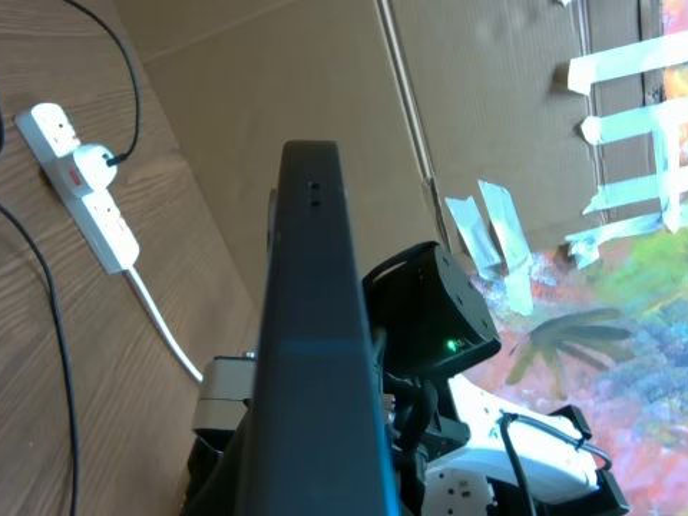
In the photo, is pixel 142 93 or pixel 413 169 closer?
pixel 142 93

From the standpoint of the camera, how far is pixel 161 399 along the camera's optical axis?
58.9 centimetres

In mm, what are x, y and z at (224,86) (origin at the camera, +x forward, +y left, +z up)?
(847, 223, 318)

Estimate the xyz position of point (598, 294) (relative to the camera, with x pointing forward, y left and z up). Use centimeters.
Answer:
(105.6, -55.1, -8.0)

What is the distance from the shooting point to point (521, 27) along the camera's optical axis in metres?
0.82

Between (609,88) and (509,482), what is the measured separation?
761 millimetres

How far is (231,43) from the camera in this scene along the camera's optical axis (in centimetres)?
81.5

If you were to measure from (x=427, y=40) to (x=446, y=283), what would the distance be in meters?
0.71

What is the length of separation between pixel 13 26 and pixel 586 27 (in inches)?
34.00

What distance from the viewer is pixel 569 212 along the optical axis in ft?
3.18

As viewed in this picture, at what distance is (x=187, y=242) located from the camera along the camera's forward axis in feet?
2.63

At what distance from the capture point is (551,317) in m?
1.08

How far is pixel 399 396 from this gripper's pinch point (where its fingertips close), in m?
0.18

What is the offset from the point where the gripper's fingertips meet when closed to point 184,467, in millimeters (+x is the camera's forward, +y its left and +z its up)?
(-25, 16, 2)

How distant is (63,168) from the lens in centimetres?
48.0

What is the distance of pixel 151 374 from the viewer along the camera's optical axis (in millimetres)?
583

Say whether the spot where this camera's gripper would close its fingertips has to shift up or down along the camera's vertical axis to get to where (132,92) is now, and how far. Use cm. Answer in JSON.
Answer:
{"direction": "up", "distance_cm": 31.4}

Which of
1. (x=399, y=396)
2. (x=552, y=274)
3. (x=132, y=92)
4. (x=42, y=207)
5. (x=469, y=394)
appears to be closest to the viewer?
(x=399, y=396)

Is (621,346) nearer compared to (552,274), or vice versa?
(552,274)

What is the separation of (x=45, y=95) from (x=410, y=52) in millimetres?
586

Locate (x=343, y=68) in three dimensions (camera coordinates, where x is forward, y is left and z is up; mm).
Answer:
(837, 3, 341)

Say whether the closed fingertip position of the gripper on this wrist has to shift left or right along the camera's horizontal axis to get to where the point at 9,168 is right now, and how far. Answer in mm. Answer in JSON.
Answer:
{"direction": "left", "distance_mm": 331}

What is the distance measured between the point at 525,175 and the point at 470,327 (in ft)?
2.57

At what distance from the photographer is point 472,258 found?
3.308 feet

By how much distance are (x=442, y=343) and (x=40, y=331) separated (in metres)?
0.39

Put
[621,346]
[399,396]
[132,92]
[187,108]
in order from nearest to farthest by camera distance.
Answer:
[399,396]
[132,92]
[187,108]
[621,346]
